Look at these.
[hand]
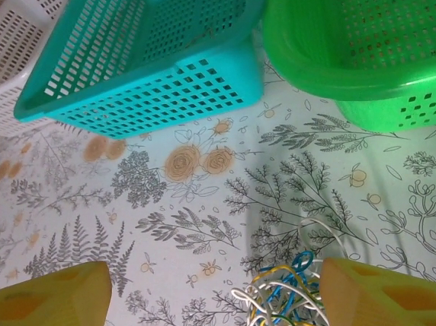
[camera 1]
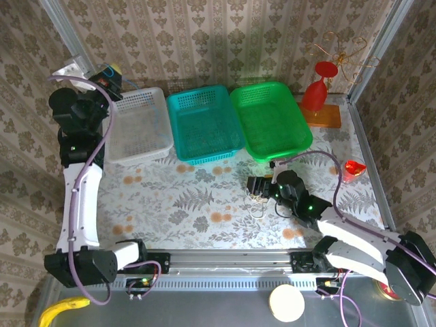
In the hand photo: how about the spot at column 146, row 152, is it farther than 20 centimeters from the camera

Yes.

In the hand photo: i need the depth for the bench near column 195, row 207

26.6 centimeters.

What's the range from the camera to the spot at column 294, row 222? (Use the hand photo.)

21.9 centimeters.

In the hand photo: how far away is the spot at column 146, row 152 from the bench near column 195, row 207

10.1 centimeters.

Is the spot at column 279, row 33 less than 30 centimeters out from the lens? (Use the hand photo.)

Yes.

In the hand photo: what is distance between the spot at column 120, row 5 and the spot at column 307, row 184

39.0 centimeters.

